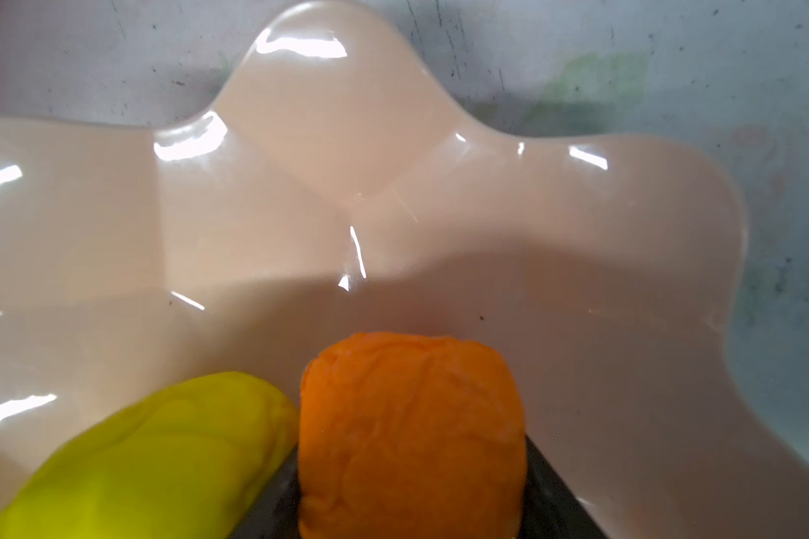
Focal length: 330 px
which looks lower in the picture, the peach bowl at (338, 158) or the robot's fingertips The robot's fingertips are lower in the picture.
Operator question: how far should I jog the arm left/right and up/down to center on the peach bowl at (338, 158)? Adjust 2.4 cm left and 6.5 cm up.
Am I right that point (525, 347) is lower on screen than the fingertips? No.
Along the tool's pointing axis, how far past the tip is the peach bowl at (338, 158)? 5.4 cm more.
